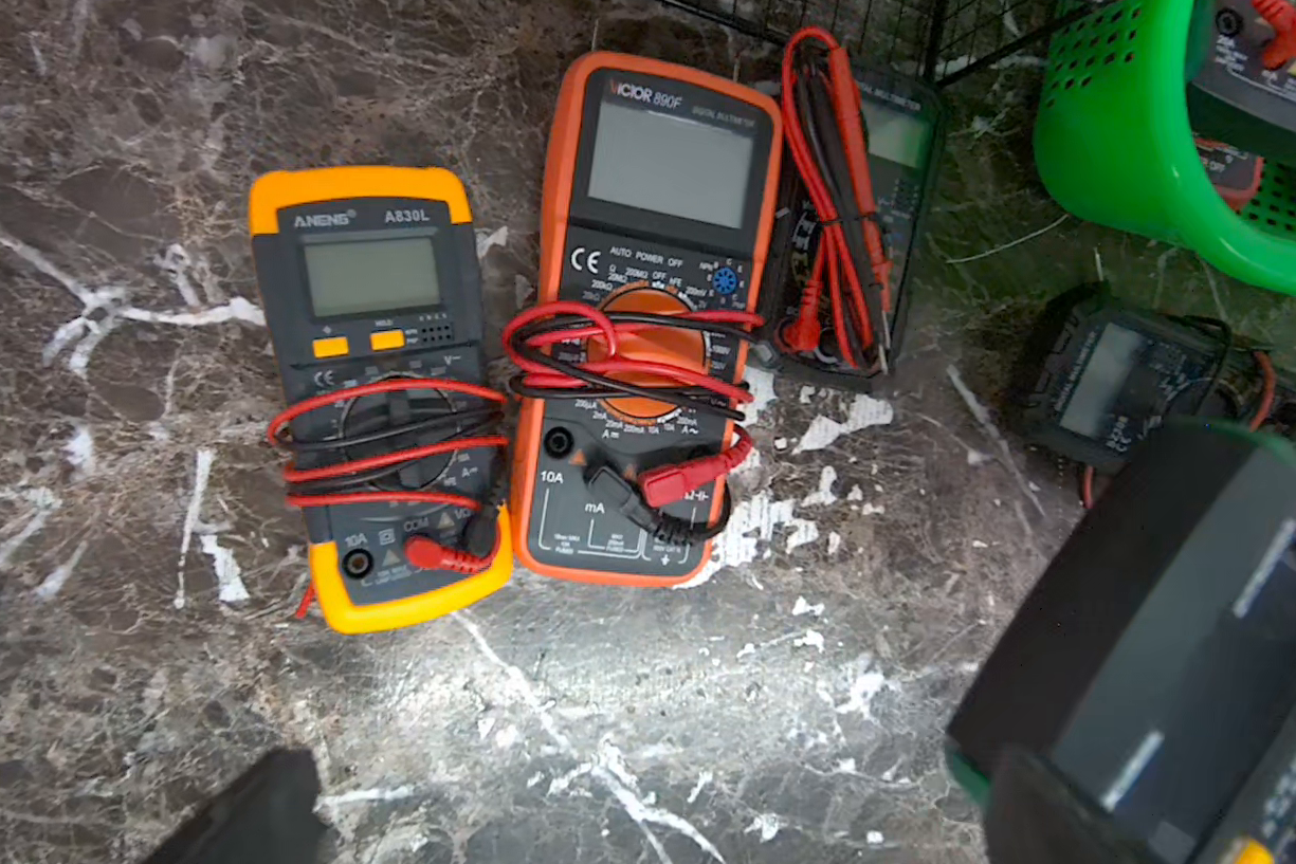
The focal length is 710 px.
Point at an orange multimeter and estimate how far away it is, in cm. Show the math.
Position in the image: (642, 322)
Edge pixels: (526, 309), (755, 333)
Span in the image = √((755 - 526)² + (333 - 309)²) = 230 px
True span ≈ 7.9 cm
Distance from the camera = focal length × true span / span in the image = 710 × 7.9 / 230 = 24.4 cm
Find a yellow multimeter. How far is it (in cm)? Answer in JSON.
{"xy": [388, 427], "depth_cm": 22.3}
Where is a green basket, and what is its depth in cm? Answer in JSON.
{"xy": [1135, 149], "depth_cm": 24.0}
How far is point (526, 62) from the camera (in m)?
0.27
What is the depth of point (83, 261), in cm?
24.6
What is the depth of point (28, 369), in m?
0.24
